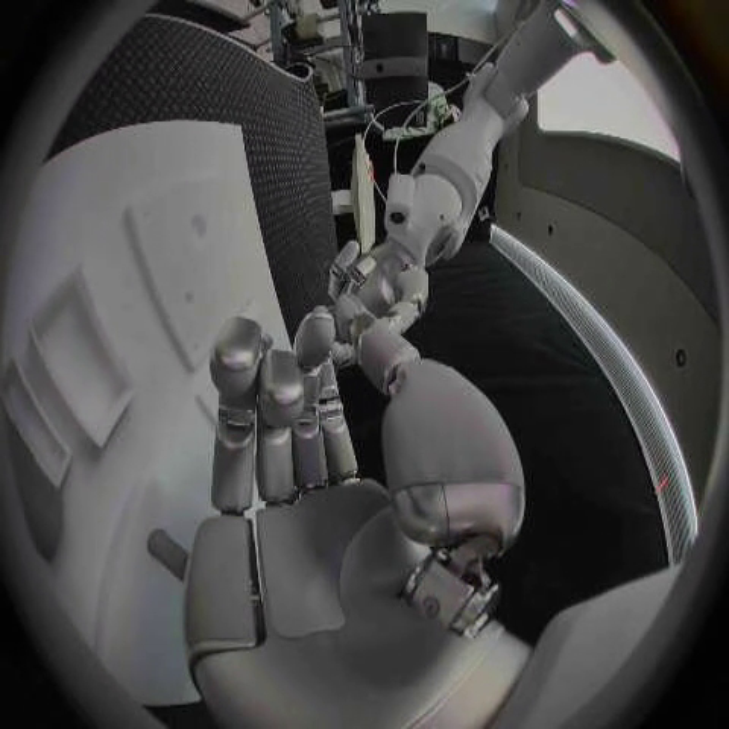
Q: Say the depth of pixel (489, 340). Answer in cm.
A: Roughly 93.2 centimeters from the viewpoint.
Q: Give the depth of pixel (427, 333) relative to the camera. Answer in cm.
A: Pixel (427, 333) sits about 104.0 centimeters away.
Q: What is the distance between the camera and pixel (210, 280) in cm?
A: Roughly 13.2 centimeters.
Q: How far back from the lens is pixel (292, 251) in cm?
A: Its depth is about 28.7 centimeters.
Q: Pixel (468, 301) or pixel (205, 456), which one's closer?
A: Pixel (205, 456) is nearer.
